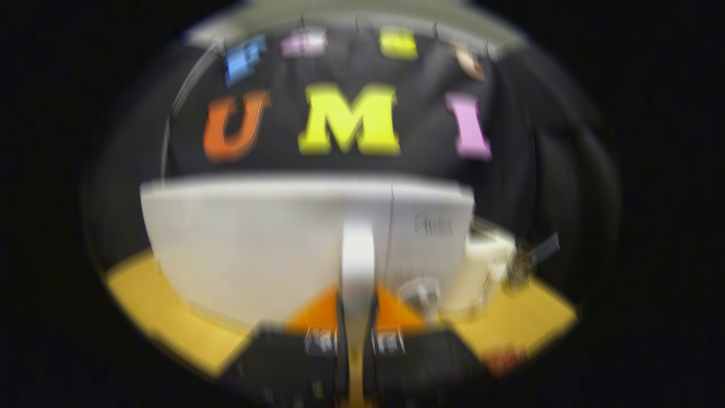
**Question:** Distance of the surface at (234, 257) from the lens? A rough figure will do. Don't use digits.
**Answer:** Twelve centimetres.

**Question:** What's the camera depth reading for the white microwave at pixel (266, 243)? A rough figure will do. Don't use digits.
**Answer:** Twelve centimetres.

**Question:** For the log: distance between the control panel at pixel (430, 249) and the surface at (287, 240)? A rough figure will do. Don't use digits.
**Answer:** Eleven centimetres.

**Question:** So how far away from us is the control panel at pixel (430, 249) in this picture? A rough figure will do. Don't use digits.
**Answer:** Thirteen centimetres.

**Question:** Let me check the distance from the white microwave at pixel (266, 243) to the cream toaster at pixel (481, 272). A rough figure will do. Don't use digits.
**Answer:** Twenty-five centimetres.

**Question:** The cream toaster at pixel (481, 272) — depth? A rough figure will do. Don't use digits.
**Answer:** Nineteen centimetres.

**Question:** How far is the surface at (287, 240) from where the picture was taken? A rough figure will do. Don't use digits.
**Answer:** Twelve centimetres.

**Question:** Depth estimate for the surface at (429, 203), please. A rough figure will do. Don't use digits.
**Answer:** Twelve centimetres.

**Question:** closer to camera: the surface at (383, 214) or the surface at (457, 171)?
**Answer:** The surface at (383, 214).

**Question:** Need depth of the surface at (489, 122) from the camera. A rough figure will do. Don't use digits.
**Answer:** Fifty-three centimetres.

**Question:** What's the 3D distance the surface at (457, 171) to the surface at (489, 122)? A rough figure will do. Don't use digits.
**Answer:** Thirty-two centimetres.

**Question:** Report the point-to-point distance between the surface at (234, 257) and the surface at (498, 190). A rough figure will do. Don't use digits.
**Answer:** Eighty centimetres.

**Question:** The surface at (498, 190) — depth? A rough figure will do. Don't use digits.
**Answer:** Fifty-seven centimetres.

